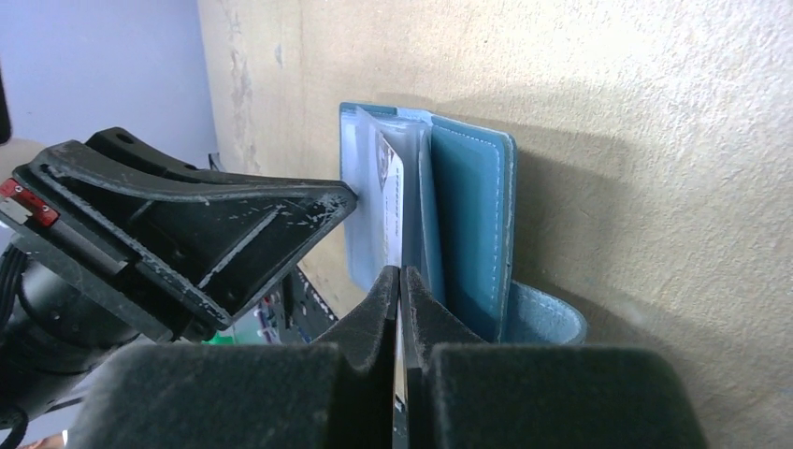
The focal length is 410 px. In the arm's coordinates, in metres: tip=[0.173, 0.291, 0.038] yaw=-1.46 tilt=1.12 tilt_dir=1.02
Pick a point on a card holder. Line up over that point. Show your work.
Card holder: at (467, 168)
Where the gripper would land: (463, 256)
Offset right in the image ≈ 0.023 m
Offset up in the image ≈ 0.041 m
Image right, in the arm's axes = (cos(yaw), sin(yaw)) = (cos(-1.46), sin(-1.46)) = (0.111, -0.994)
Image up, in the arm's axes = (-sin(yaw), cos(yaw)) = (0.994, 0.111)
Move = offset right × image right + offset up × image up = 0.023 × (0.111, -0.994) + 0.041 × (0.994, 0.111) = (0.043, -0.018) m
Goal = tip + move = (0.173, 0.291) + (0.043, -0.018) = (0.216, 0.273) m
Distance to move = √(0.043² + (-0.018)²) = 0.047 m
Lined up already (within 0.02 m)? 0.047 ≥ 0.02, so no
